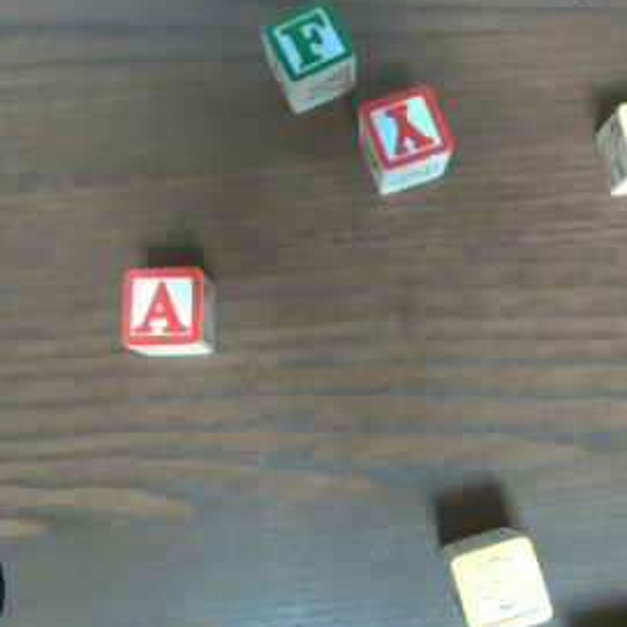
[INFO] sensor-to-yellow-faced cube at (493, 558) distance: 27.2 cm
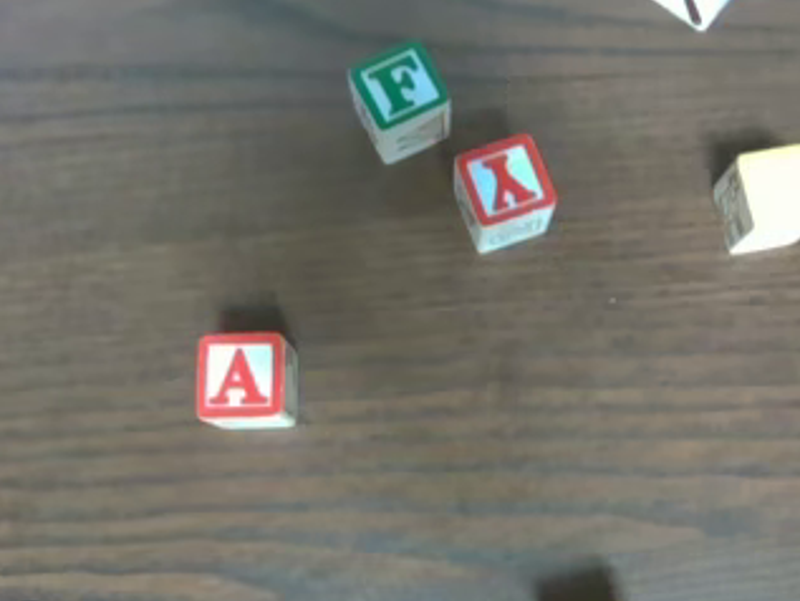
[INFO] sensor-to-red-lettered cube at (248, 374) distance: 28.7 cm
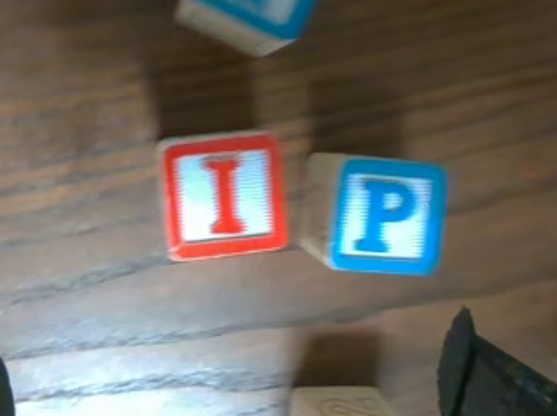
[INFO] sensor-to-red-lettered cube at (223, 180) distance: 14.5 cm
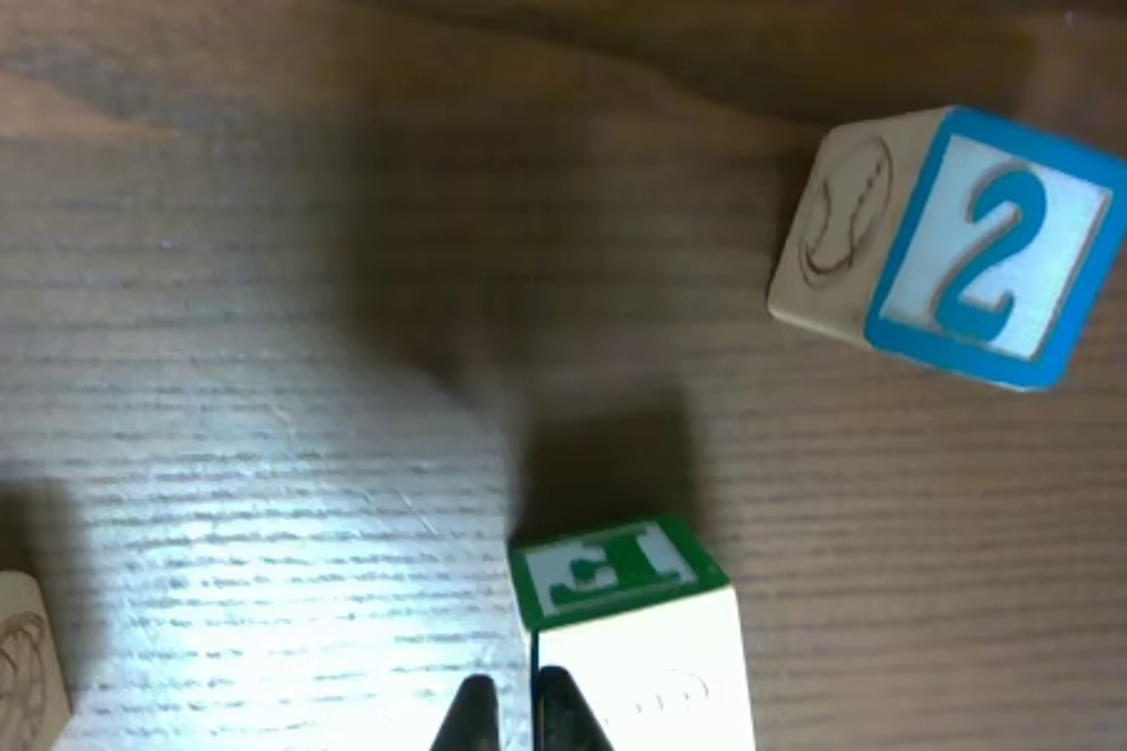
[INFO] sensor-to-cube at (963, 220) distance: 9.9 cm
